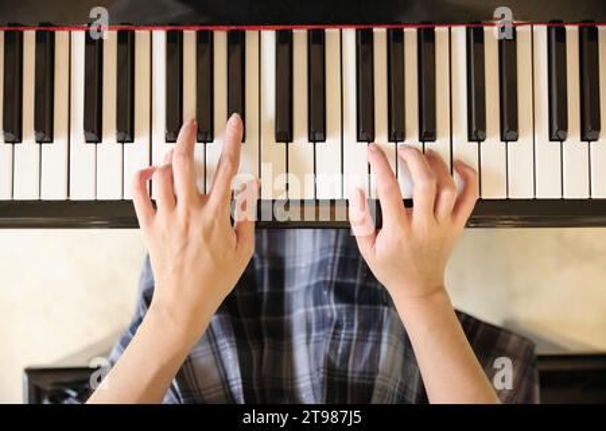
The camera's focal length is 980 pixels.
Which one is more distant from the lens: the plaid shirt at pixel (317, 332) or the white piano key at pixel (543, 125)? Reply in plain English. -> Between the plaid shirt at pixel (317, 332) and the white piano key at pixel (543, 125), the greater distance from the camera belongs to the plaid shirt.
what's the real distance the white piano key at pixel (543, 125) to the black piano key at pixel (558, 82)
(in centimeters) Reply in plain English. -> Straight-line distance, the white piano key at pixel (543, 125) to the black piano key at pixel (558, 82): 3.9 centimeters.
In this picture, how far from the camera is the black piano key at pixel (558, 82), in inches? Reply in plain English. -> Relative to the camera, the black piano key at pixel (558, 82) sits at a depth of 33.3 inches.
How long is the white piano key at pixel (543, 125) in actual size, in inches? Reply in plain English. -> The object referred to as the white piano key at pixel (543, 125) is roughly 5.9 inches long.
